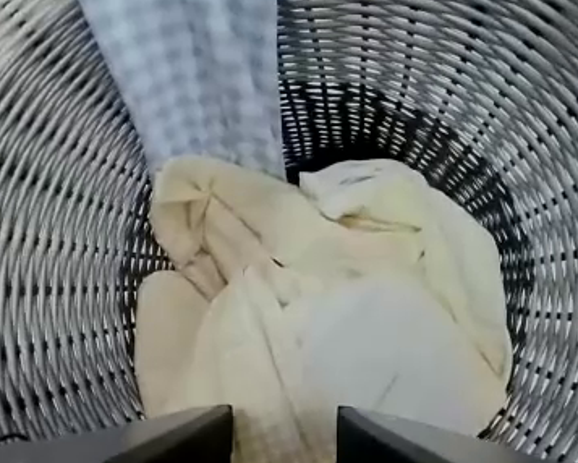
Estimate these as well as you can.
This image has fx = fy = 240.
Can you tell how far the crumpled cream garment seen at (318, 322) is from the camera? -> Estimated at 0.131m.
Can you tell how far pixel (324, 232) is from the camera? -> Estimated at 0.202m.
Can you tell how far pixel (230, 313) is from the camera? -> Estimated at 0.140m.
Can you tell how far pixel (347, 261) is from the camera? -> Estimated at 0.181m.
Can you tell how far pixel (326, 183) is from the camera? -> Estimated at 0.230m.
